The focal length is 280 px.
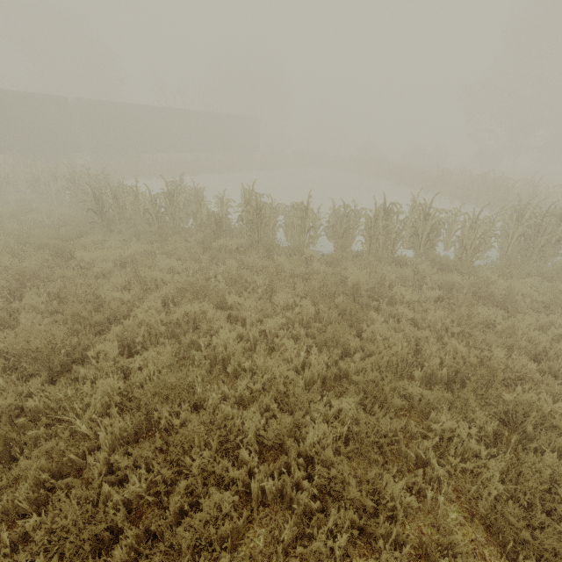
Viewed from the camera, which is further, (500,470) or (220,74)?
(220,74)

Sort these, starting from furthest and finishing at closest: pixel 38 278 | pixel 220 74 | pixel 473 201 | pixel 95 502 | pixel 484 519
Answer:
pixel 220 74 → pixel 473 201 → pixel 38 278 → pixel 484 519 → pixel 95 502

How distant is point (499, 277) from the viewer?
6527 mm

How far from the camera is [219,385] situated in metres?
3.97

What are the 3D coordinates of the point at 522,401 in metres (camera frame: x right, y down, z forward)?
(2.93, 1.47, 3.42)

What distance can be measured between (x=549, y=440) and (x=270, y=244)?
6.71m

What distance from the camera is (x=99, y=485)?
9.20ft

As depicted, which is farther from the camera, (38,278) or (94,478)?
(38,278)

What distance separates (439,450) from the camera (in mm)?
3330

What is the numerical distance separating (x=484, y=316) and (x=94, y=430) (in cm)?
612

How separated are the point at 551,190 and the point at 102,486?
28052 mm

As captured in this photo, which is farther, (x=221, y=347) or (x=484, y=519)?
(x=221, y=347)

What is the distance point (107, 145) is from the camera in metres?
23.2

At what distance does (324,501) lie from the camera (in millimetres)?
2555

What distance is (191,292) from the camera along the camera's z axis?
18.6ft

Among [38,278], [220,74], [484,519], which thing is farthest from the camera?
[220,74]

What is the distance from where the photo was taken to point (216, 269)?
688 centimetres
